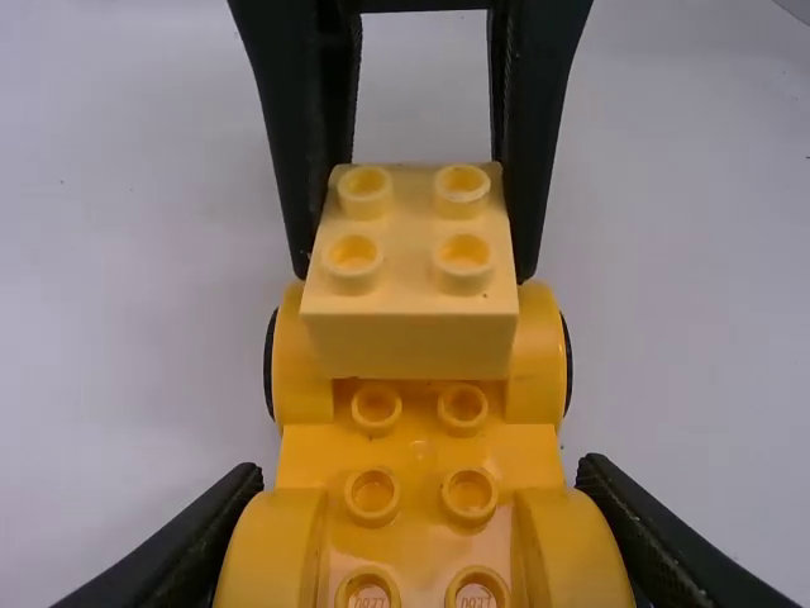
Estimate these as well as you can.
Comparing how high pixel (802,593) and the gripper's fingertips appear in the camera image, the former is lower.
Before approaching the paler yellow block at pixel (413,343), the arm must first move 0.1 cm left and 3.4 cm up.
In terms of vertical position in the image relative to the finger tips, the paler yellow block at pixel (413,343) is further up.
